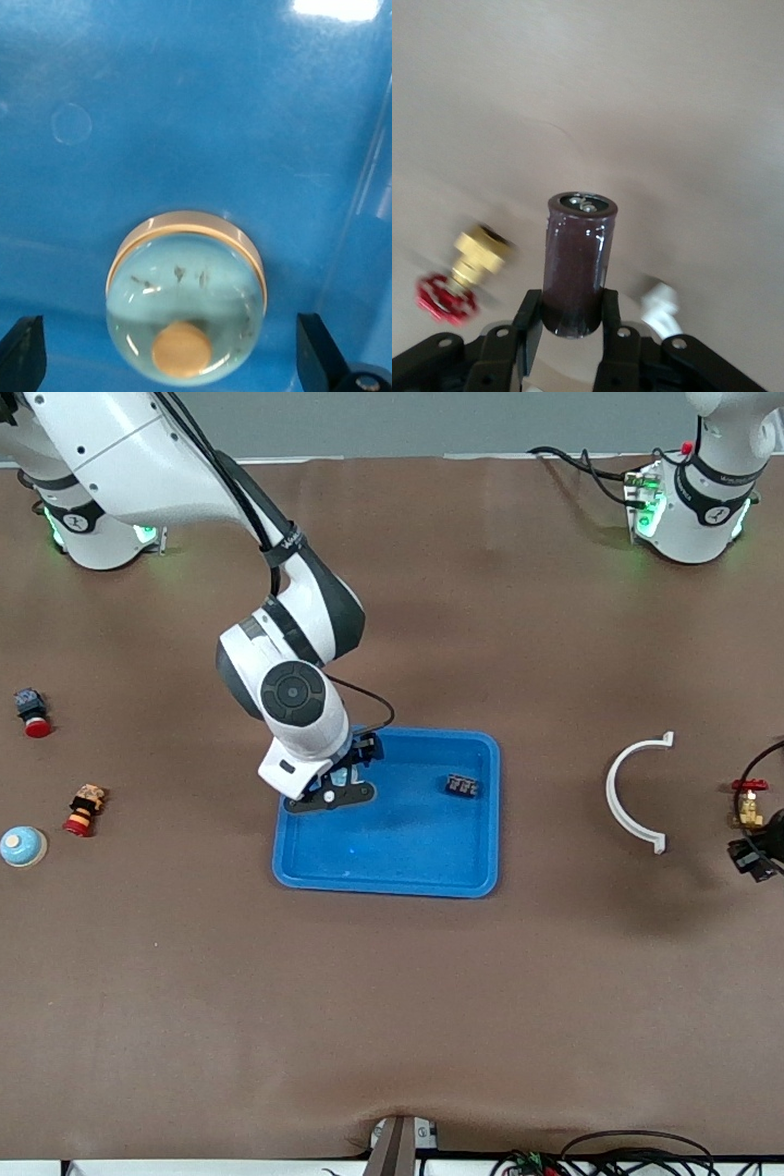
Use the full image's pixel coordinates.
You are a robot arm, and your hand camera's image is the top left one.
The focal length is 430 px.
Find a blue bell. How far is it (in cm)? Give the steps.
Position in the image: (186, 295)
Edges: (186, 210), (186, 385)
Span in pixels = 385 - 210 = 175 px
True span: about 6.3 cm
Depth = focal length * true span / span in pixels = 430 * 6.3 / 175 = 15.5 cm
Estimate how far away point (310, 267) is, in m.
0.177
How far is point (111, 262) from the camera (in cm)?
18.0
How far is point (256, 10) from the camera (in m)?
0.151
